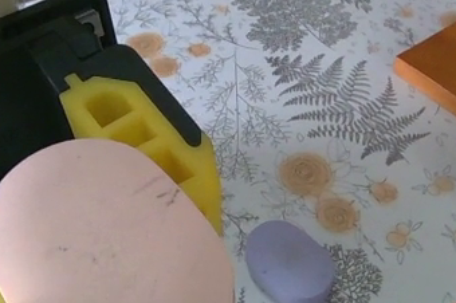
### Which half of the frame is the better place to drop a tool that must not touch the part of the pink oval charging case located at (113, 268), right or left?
right

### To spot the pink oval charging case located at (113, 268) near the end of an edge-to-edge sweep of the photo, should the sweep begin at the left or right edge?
right

